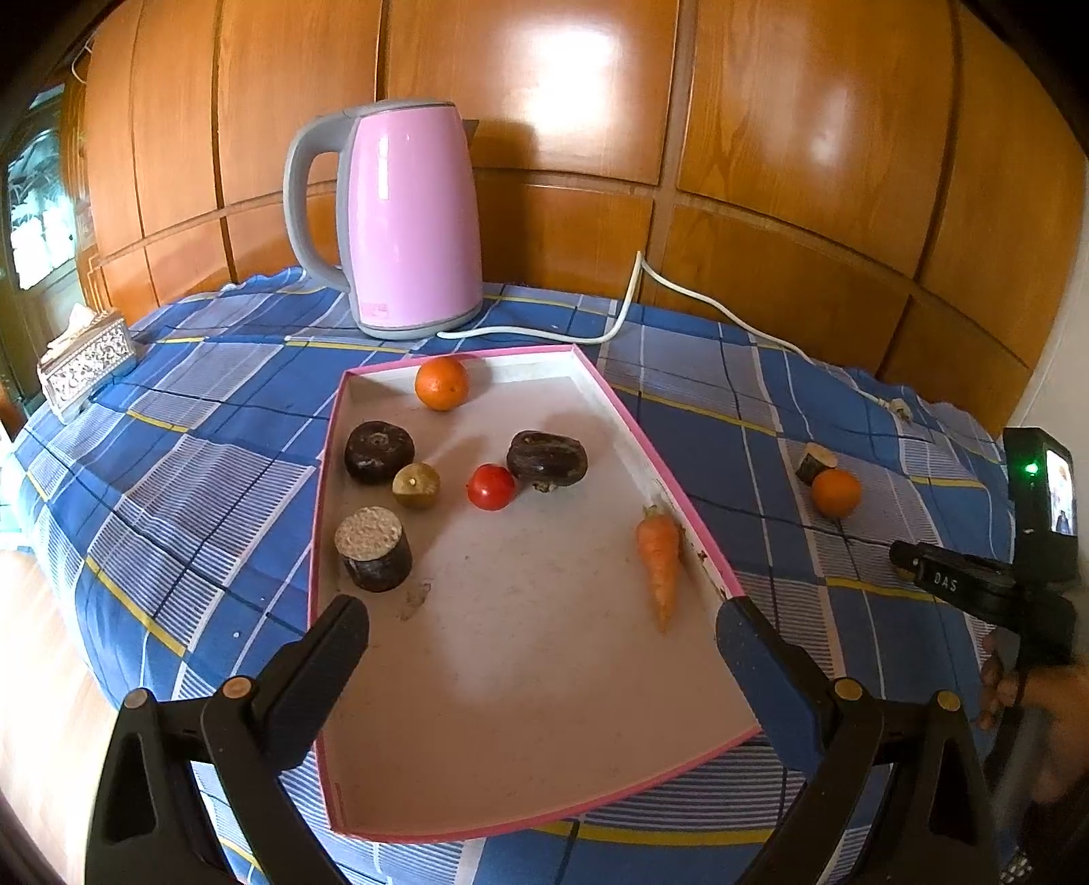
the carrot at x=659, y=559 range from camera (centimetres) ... 20.3
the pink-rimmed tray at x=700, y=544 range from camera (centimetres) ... 20.0
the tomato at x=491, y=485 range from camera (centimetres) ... 22.3
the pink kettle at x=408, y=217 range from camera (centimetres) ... 31.1
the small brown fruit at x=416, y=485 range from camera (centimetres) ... 21.9
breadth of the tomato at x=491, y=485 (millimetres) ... 27
